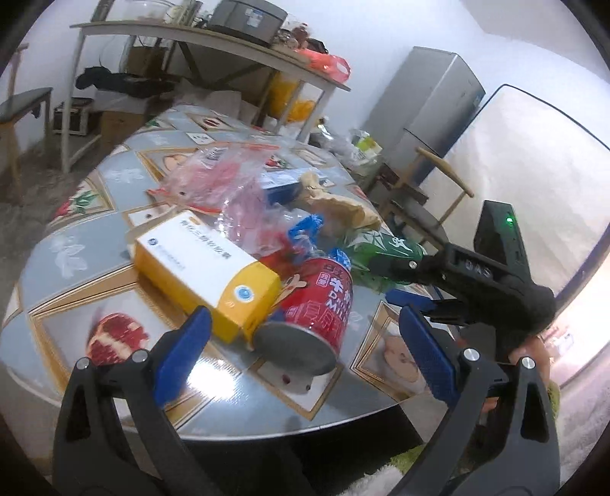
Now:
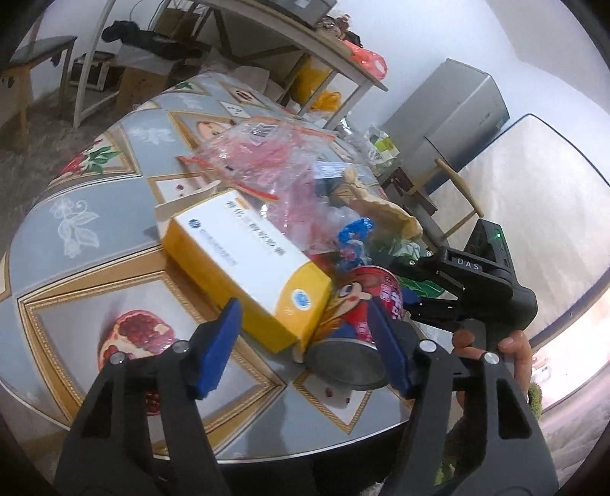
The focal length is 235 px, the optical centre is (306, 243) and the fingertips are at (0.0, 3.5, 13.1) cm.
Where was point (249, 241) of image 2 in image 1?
[199, 250]
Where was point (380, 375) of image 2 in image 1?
[324, 360]
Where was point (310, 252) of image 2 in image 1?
[261, 253]
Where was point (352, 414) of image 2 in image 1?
[315, 401]
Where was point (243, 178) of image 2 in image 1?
[195, 200]
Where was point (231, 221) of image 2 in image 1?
[185, 236]
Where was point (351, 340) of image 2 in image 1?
[280, 323]
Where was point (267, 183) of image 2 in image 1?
[215, 200]
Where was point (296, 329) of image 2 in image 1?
[237, 318]
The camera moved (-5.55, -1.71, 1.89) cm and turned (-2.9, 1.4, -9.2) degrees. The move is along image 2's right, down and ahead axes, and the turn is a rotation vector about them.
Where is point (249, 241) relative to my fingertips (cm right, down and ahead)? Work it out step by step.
In image 1: (199, 250)
Lens distortion: too large to triangulate
Depth ≈ 16.6 cm
Right of the camera ≈ -4.2 cm
Down from the camera ≈ -0.1 cm
Offset = (right, down, depth) − fingertips = (-4.2, -0.1, 16.6) − (0.0, 3.5, 13.1) = (-4.2, -3.6, 3.5) cm
Between the fingers? no
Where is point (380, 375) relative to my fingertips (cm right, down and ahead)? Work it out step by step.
In image 1: (324, 360)
Lens distortion: too large to triangulate
Depth ≈ 13.9 cm
Right of the camera ≈ 5.1 cm
Down from the camera ≈ 9.2 cm
Offset = (right, down, depth) − fingertips = (5.1, 9.2, 13.9) − (0.0, 3.5, 13.1) = (5.1, 5.7, 0.8) cm
Between the fingers? no
